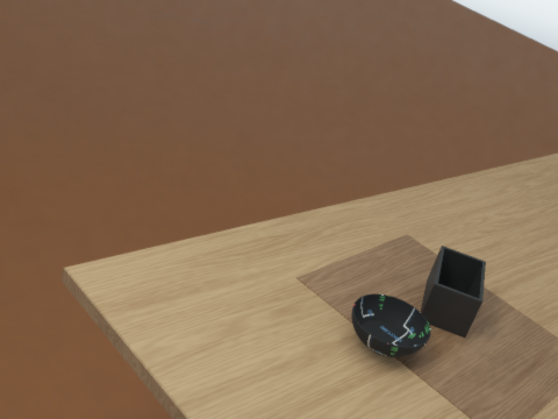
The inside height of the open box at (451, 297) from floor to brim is 7.0 centimeters.
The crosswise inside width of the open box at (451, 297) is 6.8 centimeters.
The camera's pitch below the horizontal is 29 degrees.
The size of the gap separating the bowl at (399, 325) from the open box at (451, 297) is 4.0 centimeters.
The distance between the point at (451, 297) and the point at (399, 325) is 9.5 centimeters.
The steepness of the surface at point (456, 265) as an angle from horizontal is 90 degrees.
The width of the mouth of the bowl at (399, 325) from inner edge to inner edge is 11.9 centimeters.
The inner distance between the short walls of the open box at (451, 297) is 11.9 centimeters.
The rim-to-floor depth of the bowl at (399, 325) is 3.7 centimeters.
